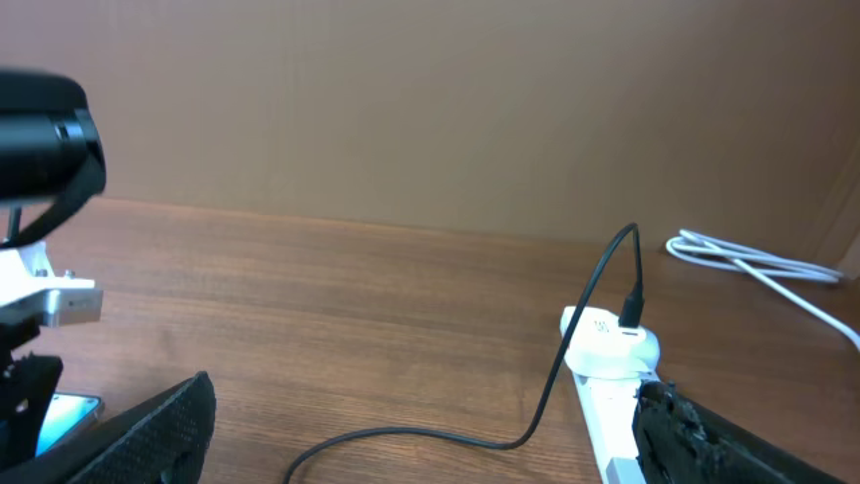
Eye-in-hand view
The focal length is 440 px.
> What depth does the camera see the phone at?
29.5 cm
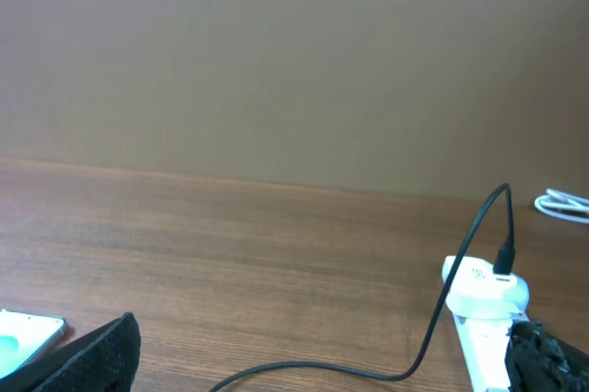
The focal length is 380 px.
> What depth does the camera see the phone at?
31.0 cm
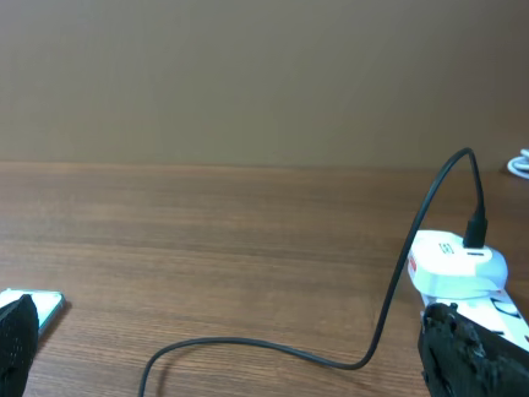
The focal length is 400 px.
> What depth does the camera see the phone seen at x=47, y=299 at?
36.7 cm
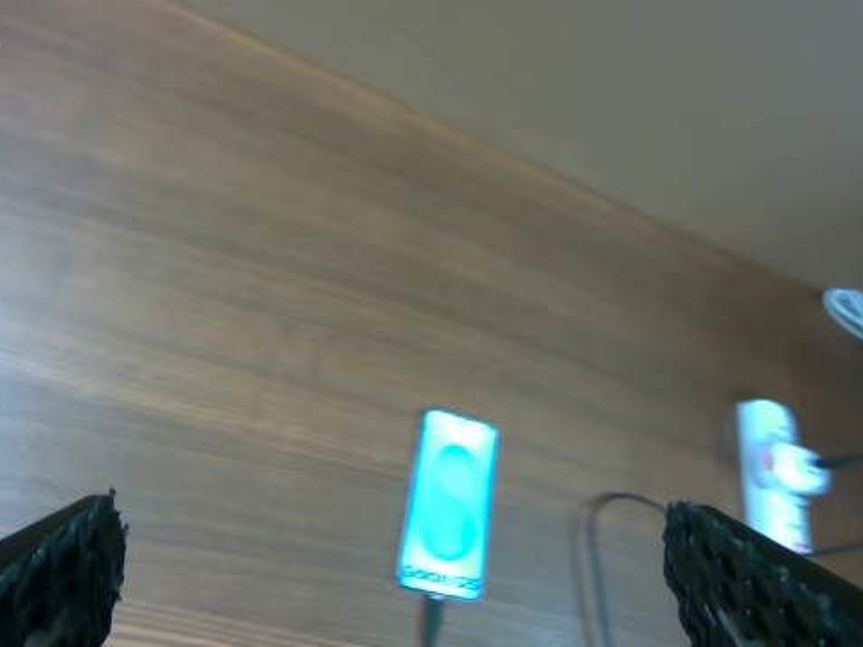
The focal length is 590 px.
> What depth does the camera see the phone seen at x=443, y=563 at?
46.4 cm
